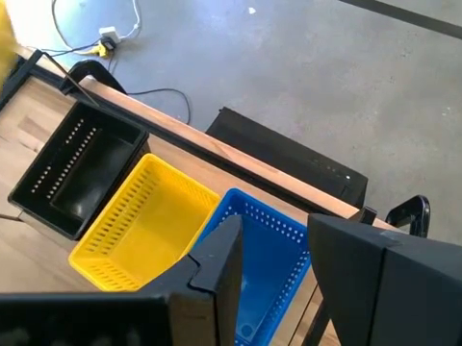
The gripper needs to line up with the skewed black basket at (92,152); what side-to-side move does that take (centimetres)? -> 23.6 centimetres to the left
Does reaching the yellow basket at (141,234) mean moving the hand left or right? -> Left
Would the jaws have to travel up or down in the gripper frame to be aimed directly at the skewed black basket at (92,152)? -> Down
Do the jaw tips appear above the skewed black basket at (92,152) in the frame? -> No
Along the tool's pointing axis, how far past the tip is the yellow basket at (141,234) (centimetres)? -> 26.9 centimetres
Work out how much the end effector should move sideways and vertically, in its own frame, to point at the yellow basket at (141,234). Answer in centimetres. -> 15.3 centimetres to the left / 16.9 centimetres down
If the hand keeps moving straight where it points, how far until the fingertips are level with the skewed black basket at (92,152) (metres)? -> 0.339 metres
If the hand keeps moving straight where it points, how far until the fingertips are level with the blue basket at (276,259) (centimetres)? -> 23.5 centimetres
